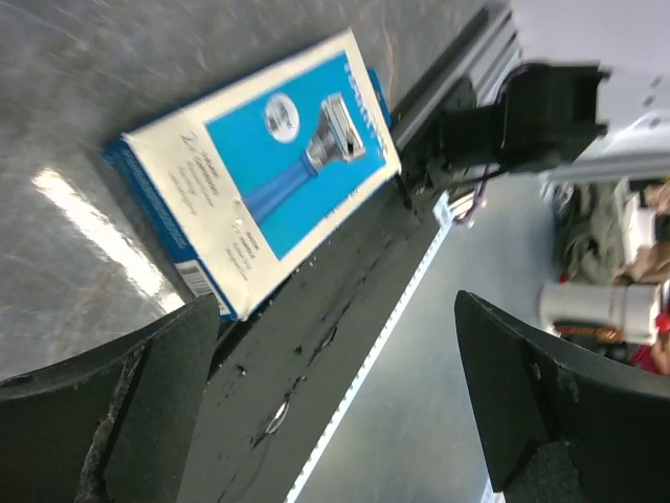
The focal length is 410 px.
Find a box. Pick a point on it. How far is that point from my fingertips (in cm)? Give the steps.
Where the fingertips would meet: pixel (336, 304), depth ≈ 14.9 cm
Box: pixel (243, 177), depth ≈ 23.4 cm
Ahead = object depth - fingertip depth = 23.4 - 14.9 = 8.5 cm
Right of the fingertips ≈ -5.4 cm
Down from the fingertips ≈ -6.2 cm
Straight-line distance = √(ahead² + right² + down²) = √(8.5² + (-5.4)² + (-6.2)²) = 11.8 cm
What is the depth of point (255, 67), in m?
0.275
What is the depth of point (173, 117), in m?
0.201
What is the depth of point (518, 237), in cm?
63.4
